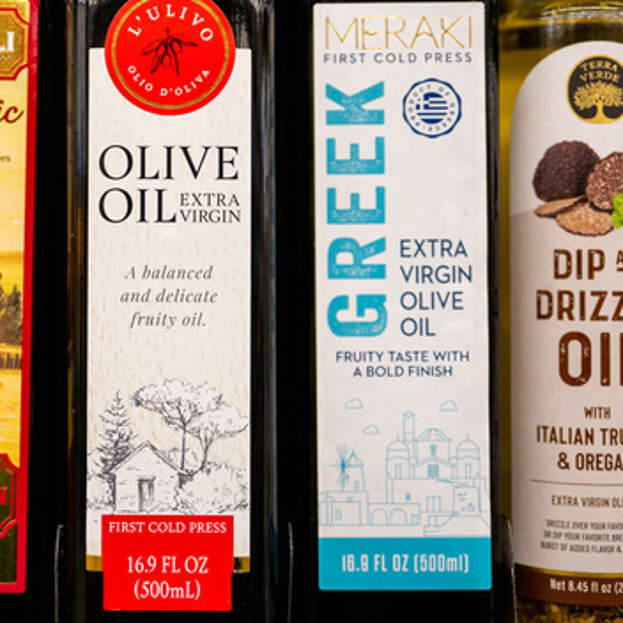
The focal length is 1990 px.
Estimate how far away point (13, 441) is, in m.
0.549
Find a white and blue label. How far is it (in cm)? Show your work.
Position in the image: (404, 296)
Opposite edges: (399, 4), (404, 588)
Apparent span = √((404 - 399)² + (588 - 4)²) = 584 px
Actual span ≈ 16.3 cm
Distance = focal length · actual span / apparent span = 1990 · 16.3 / 584 = 55.5 cm
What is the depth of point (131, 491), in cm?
54.4
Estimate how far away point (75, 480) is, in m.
0.547
